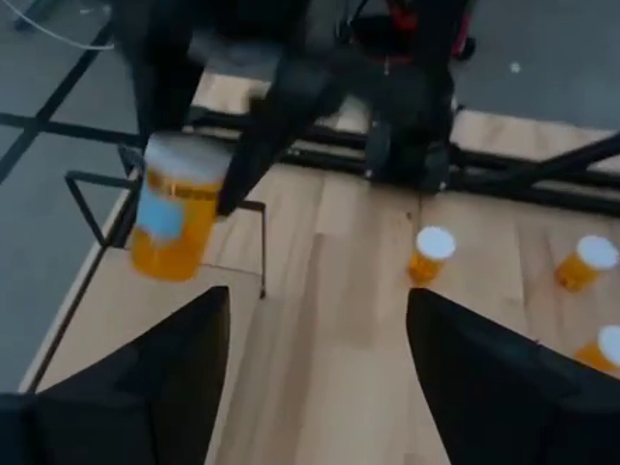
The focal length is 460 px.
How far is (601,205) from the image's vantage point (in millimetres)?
675

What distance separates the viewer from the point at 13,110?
191.9cm

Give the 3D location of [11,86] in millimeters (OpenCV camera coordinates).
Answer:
(-1372, -673, 2006)

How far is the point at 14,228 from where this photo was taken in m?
1.58

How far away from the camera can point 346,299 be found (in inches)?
22.60

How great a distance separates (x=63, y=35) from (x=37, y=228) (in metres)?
1.22

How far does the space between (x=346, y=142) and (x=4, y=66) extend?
214.1 centimetres

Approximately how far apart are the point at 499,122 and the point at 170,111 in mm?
682

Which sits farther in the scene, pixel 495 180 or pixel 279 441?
pixel 495 180

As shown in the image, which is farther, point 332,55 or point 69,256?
point 69,256

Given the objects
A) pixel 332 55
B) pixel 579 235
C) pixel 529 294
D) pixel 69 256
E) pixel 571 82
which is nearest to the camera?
pixel 332 55

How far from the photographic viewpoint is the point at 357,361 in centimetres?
53.0

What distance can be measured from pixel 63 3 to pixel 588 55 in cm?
277.3

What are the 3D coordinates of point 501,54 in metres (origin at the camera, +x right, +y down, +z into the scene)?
(0.954, -0.894, 2.325)

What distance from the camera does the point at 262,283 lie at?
0.53 metres

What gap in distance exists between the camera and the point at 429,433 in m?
0.49

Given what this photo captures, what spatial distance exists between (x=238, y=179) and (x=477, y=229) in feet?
1.67

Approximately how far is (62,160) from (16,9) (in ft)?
4.01

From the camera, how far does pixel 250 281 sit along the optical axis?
52.9 centimetres

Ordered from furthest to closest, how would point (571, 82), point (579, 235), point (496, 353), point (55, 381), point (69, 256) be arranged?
point (571, 82)
point (69, 256)
point (579, 235)
point (55, 381)
point (496, 353)

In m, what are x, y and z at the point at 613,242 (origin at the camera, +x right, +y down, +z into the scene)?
(0.421, 0.014, 0.652)

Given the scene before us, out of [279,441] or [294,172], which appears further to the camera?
[294,172]

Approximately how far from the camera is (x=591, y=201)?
2.216ft
